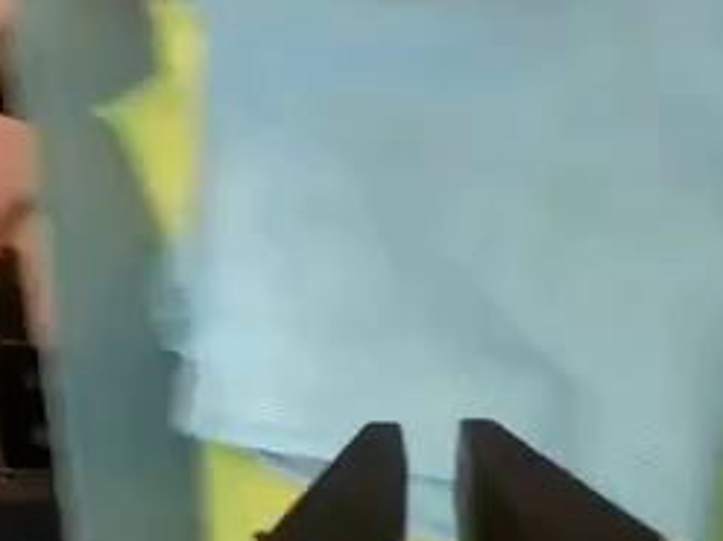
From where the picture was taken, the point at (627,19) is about 19.6 cm away.
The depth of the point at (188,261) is 24.7 cm.
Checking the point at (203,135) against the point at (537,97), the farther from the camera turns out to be the point at (203,135).
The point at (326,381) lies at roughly 21.7 cm from the camera.
